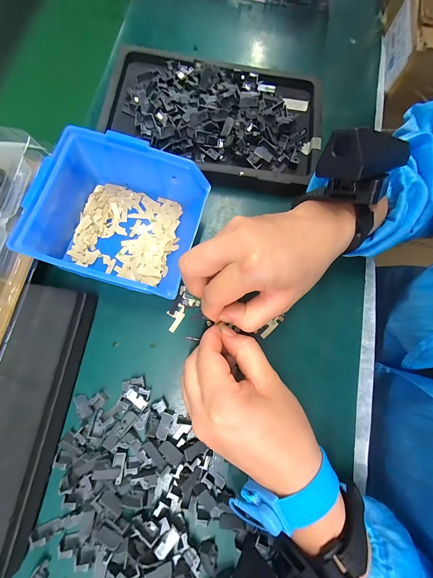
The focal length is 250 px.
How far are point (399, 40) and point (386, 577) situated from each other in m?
0.548

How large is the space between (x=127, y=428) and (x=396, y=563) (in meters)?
0.210

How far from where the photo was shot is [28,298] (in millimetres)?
217

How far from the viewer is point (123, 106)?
0.939 ft

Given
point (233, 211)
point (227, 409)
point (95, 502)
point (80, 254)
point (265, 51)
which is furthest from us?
point (265, 51)

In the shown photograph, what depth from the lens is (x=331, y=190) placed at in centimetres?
18.7

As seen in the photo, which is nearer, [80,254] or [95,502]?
[95,502]

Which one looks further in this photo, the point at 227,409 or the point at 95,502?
the point at 95,502

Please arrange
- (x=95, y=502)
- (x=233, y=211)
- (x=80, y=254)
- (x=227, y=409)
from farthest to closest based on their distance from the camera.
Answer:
(x=233, y=211) > (x=80, y=254) > (x=95, y=502) > (x=227, y=409)

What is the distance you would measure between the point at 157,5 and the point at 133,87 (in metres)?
0.186

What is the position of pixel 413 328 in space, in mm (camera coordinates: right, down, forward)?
(169, 34, 215)

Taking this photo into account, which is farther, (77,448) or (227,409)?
(77,448)

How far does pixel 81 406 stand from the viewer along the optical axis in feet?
0.731

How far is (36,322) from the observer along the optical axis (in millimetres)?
213

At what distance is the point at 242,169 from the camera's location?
0.889 ft

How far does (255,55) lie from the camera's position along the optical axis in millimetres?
337

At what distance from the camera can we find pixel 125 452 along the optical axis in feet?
0.710

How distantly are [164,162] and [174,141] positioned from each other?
6.4 cm

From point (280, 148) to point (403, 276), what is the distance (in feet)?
1.083

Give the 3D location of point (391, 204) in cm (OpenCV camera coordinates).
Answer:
(15.1, -7.3, 21.6)

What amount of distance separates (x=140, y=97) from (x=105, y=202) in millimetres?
126

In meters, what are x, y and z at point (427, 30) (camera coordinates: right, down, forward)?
(0.230, -0.283, 0.273)

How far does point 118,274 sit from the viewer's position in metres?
0.254
